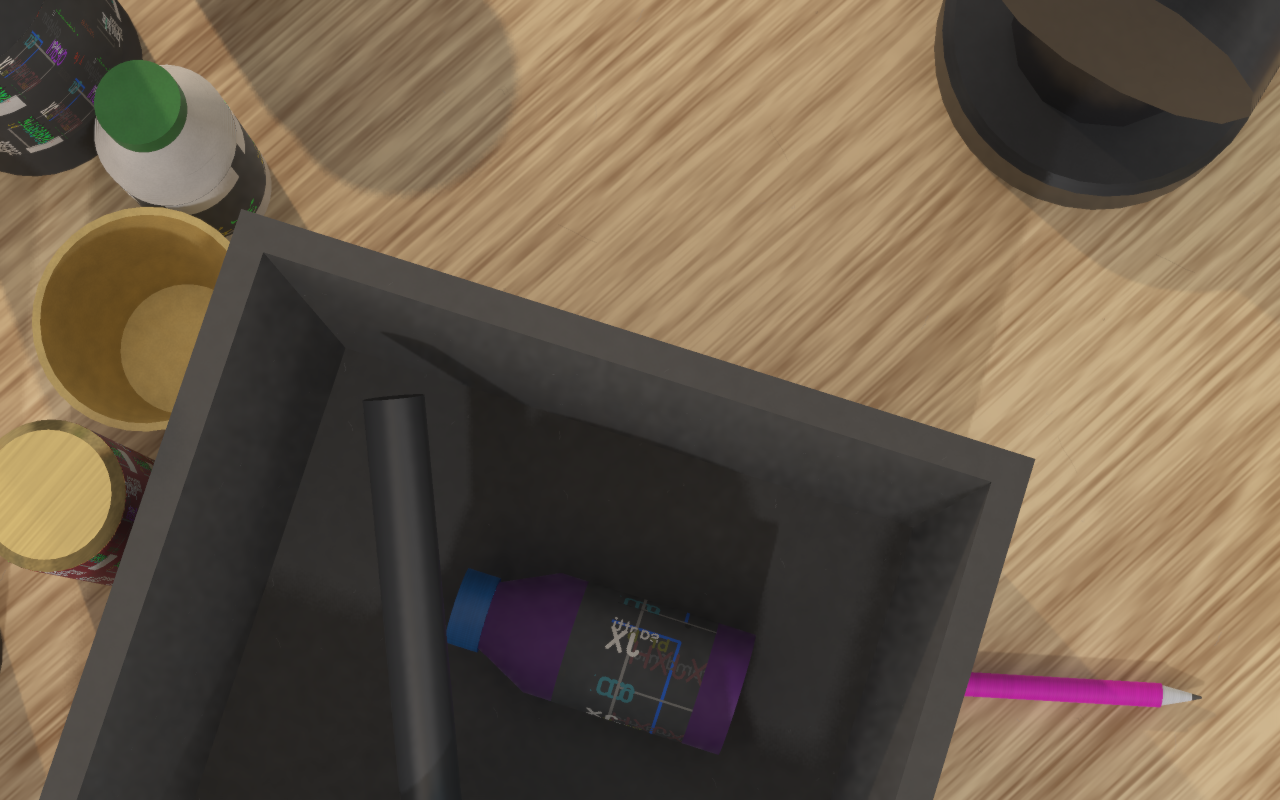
Q: How far from the camera would you say the cup seen at (126, 313) is (centimeters)? Format: JSON
A: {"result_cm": 97.6}
Q: Depth of the bottle seen at (607, 653) from the viewer (centimeters)? Format: JSON
A: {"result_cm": 91.8}
Q: Please tell me whether point (262, 296) or the pen seen at (1074, 690) is farther from the camera. Format: JSON
A: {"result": "pen seen at (1074, 690)"}
Q: how far away is the bottle seen at (607, 653) from the cup seen at (126, 313)
Report lengths in centimeters. Format: JSON
A: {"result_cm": 24.0}
Q: Along the viewing direction, how far away is point (236, 527) (centimeters)? Format: JSON
A: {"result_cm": 86.7}
Q: i need the depth for point (35, 103)
Report lengths in centimeters. Format: JSON
A: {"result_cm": 89.8}
Q: how far is it the pen seen at (1074, 690) to point (236, 527)
Report lengths in centimeters. Format: JSON
A: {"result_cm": 33.4}
